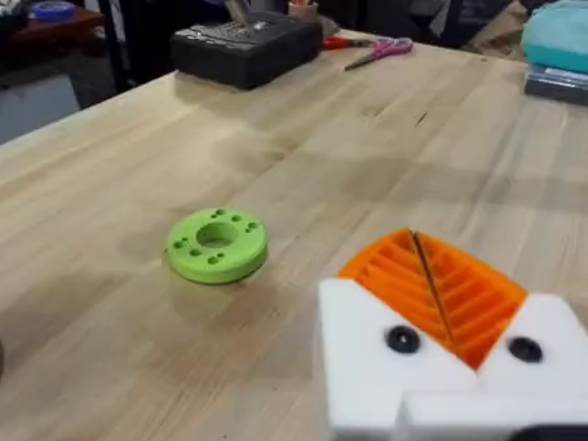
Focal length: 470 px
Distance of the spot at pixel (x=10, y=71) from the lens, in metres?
approximately 1.401 m
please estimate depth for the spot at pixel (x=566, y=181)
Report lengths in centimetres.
approximately 54.2 cm
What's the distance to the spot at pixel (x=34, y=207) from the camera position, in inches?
approximately 19.2 in
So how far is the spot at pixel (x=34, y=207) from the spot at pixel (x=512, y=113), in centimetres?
approximately 63.8 cm
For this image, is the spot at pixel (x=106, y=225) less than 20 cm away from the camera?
nope
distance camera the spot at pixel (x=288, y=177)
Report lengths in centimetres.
approximately 54.1 cm
